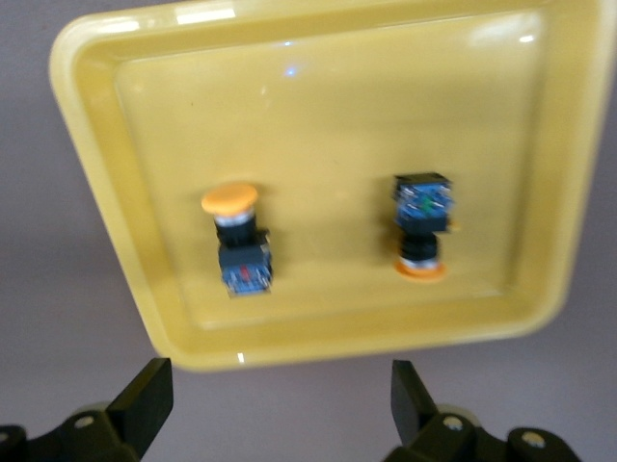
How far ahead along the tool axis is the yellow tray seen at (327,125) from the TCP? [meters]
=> 0.114 m.
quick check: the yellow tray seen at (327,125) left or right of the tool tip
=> Hmm, right.
